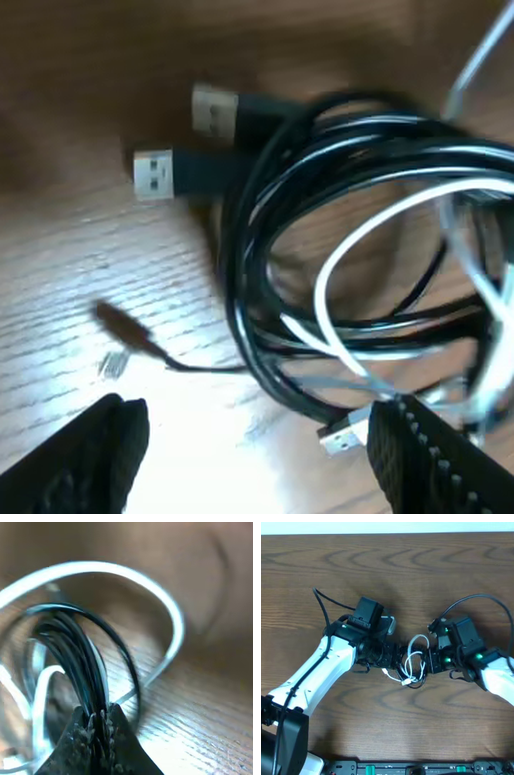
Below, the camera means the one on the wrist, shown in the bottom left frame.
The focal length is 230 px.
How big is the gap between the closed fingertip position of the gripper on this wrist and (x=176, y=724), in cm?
6.5

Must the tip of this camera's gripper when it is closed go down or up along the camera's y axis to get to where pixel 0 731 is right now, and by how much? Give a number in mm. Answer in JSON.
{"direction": "down", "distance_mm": 39}

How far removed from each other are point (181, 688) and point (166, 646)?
0.027 m

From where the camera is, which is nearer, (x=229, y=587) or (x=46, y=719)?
(x=229, y=587)

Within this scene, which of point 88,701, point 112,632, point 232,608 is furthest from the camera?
point 112,632

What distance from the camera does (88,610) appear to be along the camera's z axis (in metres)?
0.159

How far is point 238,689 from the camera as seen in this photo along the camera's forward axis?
132 mm

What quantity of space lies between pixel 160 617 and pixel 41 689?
102 millimetres

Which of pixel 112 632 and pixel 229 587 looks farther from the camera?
pixel 112 632

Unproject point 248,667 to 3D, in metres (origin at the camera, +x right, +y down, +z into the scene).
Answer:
(0.063, 0.010, 0.130)

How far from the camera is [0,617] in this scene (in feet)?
0.606

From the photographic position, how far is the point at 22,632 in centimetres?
17.6

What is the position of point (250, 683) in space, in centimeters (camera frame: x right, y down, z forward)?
(6.4, 1.8, 13.0)

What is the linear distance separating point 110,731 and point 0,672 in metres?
0.146

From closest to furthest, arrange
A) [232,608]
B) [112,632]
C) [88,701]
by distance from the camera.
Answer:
[88,701] < [232,608] < [112,632]

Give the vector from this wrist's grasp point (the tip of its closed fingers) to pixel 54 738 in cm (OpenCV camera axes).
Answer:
(-3.9, 3.2, 6.9)

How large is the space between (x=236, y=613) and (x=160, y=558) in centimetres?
5.4

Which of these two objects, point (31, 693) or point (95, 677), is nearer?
point (95, 677)

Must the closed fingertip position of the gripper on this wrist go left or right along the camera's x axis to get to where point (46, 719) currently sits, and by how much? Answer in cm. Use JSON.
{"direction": "left", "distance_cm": 4.6}

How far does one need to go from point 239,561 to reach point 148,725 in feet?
0.349

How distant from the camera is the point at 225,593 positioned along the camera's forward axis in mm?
134

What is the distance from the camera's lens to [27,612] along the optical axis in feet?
0.572

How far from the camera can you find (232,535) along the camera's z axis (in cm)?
13.3

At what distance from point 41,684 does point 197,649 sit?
11.2 centimetres

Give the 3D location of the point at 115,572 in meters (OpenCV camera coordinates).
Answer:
(-0.008, -0.051, 0.154)

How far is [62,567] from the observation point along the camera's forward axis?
16.5cm

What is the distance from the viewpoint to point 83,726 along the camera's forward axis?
83mm
